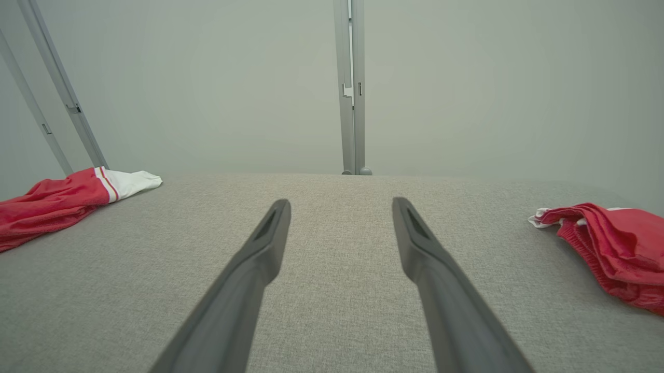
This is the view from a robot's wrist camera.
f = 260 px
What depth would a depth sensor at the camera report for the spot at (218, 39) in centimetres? 72.2 cm.
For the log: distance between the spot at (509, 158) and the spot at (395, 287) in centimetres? 69.2 cm.
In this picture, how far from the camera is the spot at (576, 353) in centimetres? 18.2 cm.
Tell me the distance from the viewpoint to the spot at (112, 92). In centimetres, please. 85.9 cm.
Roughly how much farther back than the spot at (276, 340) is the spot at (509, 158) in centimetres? 52.3 cm.
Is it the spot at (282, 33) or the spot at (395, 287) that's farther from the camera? The spot at (282, 33).
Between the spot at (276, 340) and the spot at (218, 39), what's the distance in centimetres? 80.1 cm.
